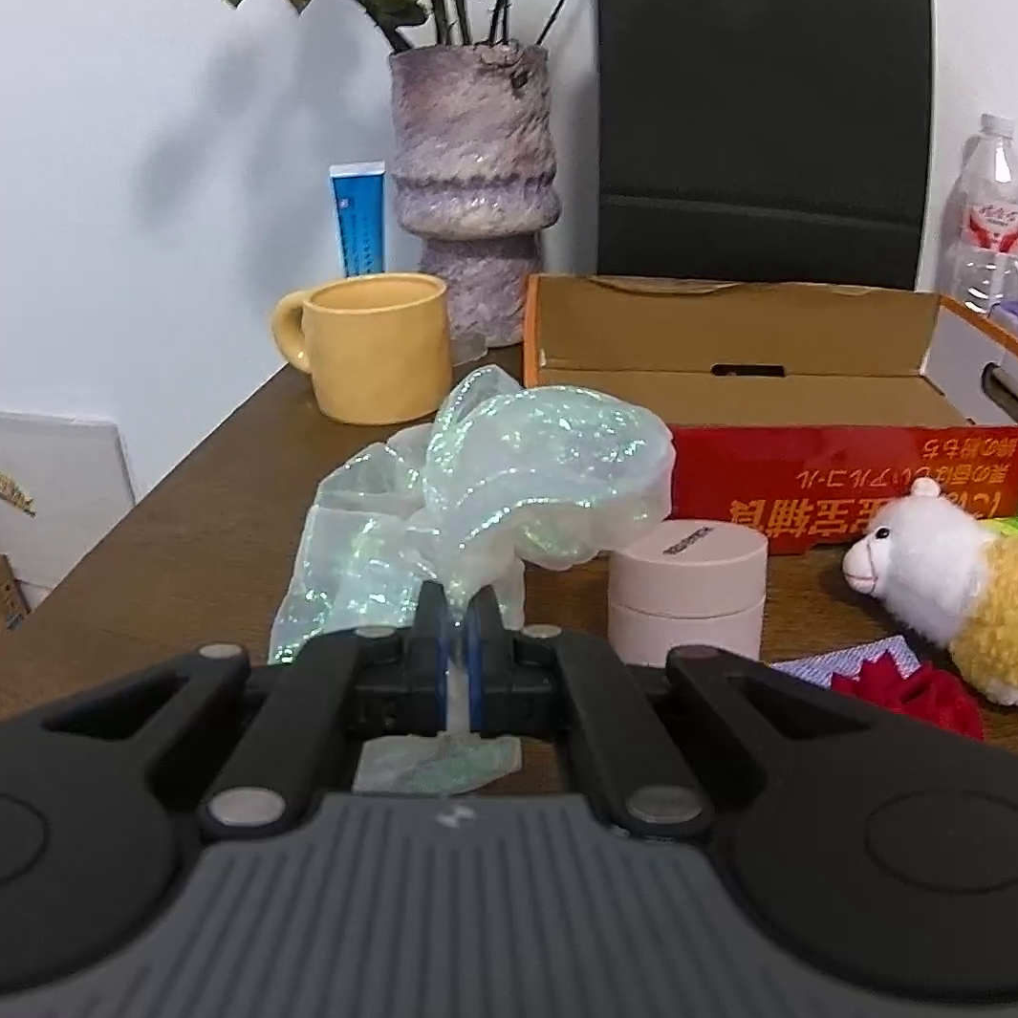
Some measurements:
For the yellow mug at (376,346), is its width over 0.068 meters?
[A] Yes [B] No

[A] Yes

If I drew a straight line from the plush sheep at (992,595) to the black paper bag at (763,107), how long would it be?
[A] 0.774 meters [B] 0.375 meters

[B] 0.375 meters

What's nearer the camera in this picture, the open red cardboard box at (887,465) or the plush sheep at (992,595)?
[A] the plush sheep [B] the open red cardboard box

[A] the plush sheep

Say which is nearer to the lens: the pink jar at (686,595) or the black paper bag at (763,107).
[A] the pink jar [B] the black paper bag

[A] the pink jar

